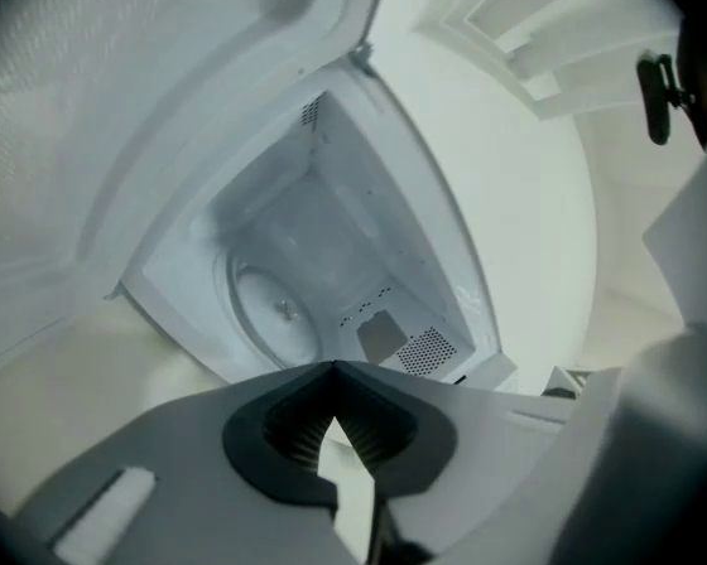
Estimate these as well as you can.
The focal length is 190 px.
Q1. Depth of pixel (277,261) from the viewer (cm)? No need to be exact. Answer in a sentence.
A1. Pixel (277,261) sits 36 cm from the camera.

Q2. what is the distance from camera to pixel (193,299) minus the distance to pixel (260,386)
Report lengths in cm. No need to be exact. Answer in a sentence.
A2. The offset in depth of pixel (193,299) relative to pixel (260,386) is 6 cm.

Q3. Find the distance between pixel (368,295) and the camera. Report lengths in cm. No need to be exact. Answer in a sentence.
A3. The z-distance from the camera to pixel (368,295) is 42 cm.

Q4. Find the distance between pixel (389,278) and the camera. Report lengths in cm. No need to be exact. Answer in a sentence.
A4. From the viewpoint of this photo, pixel (389,278) is 41 cm away.

